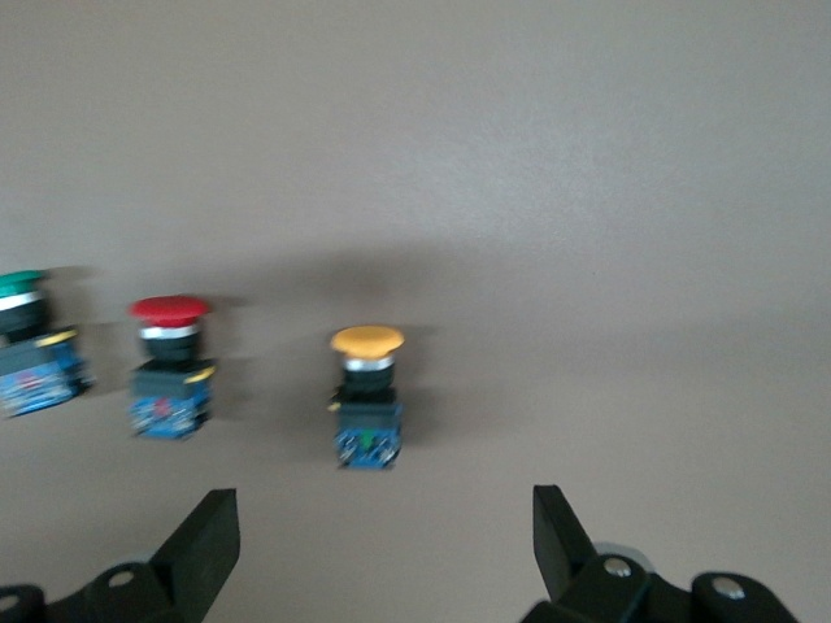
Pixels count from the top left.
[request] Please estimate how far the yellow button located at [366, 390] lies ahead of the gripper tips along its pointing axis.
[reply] 12.1 cm along the approach axis.
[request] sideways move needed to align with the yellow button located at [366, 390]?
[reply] Maybe 1.7 cm left.
